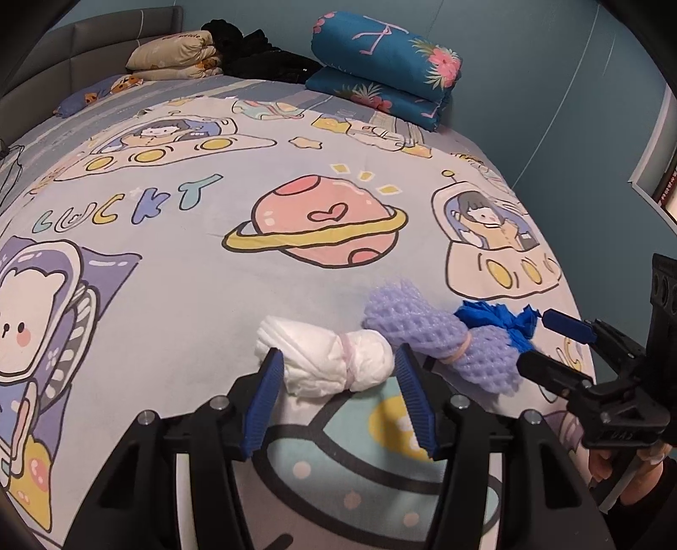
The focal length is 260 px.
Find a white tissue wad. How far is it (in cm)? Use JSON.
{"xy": [326, 364], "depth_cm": 13.1}
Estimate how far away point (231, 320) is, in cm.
15.8
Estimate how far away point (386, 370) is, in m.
0.146
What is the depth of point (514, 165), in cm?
120.8
